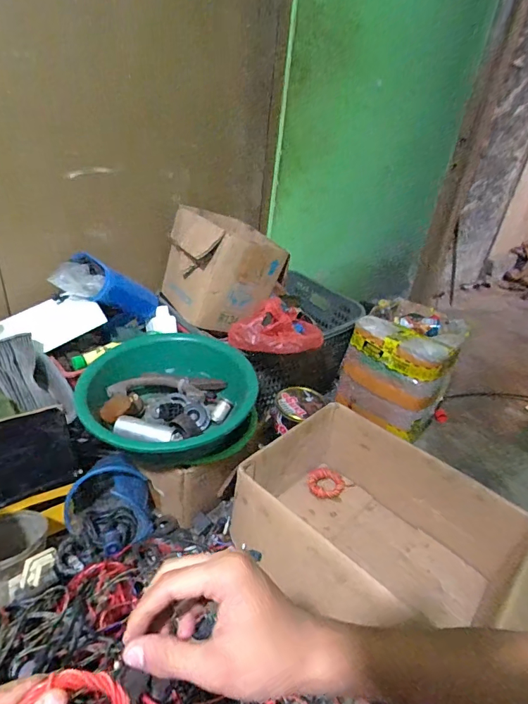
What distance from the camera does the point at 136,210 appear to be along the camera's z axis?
44.19 inches

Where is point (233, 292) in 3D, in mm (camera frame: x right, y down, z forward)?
(-78, -151, 1043)

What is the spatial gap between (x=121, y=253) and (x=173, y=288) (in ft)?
0.571

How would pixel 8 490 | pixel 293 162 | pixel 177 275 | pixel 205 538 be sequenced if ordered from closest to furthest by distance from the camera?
1. pixel 8 490
2. pixel 205 538
3. pixel 177 275
4. pixel 293 162

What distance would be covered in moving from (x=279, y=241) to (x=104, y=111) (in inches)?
32.05

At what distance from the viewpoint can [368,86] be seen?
1.260m

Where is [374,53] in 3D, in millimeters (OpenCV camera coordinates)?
(323, -871, 1196)

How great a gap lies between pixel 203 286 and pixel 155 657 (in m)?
0.860

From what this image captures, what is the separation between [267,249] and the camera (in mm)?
1014

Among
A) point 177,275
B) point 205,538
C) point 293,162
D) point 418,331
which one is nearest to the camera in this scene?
point 205,538

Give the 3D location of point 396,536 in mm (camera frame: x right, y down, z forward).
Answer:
(308, 429, 951)

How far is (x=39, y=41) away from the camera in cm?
83.1

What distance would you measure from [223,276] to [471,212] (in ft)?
7.089

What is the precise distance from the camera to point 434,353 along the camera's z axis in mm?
1064

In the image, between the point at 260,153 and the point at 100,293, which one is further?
the point at 260,153

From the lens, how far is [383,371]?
1.160 meters

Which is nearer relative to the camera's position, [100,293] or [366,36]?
[100,293]

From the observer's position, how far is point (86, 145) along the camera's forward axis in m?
0.978

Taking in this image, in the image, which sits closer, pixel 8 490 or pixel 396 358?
pixel 8 490

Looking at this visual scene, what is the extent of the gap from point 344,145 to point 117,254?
0.845 metres

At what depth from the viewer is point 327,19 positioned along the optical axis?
119.1 centimetres

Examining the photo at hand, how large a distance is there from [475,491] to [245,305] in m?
0.676

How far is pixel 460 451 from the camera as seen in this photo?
1.222 metres
